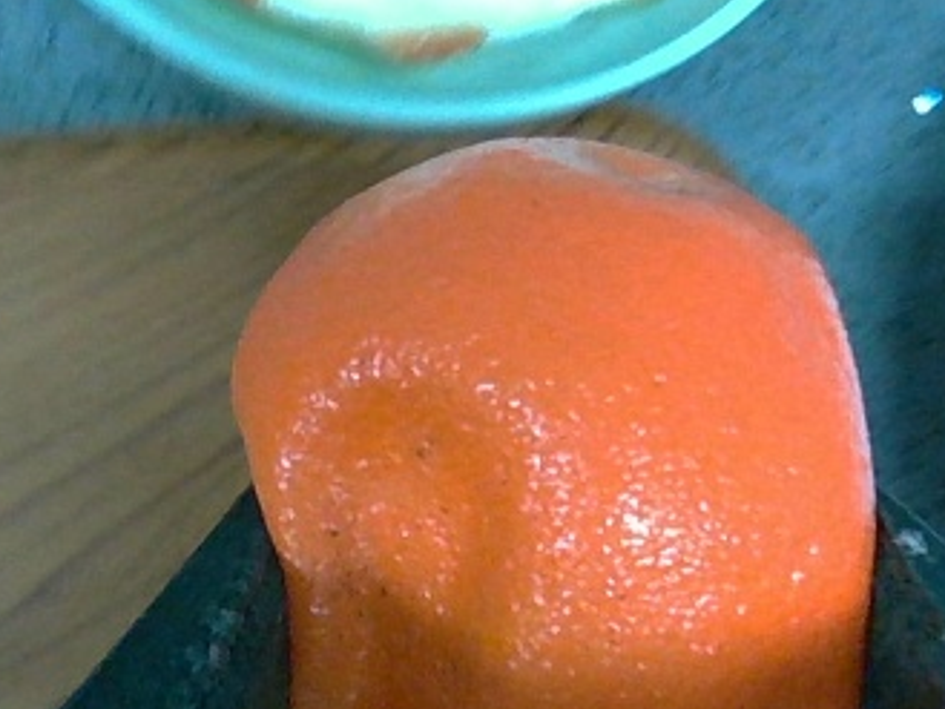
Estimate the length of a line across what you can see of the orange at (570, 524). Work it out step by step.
Actual size ≈ 4.7 cm
Edge pixels: (282, 567), (873, 480)
Size in the image = √((873 − 282)² + (567 − 480)²) = 597 px
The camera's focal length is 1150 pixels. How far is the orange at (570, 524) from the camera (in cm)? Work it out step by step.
Distance from the camera = focal length × actual size / size in the image = 1150 × 4.7 / 597 = 9.1 cm
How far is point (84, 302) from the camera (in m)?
0.176
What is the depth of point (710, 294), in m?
0.090
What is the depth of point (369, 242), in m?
0.096
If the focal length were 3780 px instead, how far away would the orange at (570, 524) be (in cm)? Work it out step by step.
Distance from the camera = focal length × actual size / size in the image = 3780 × 4.7 / 597 = 29.8 cm
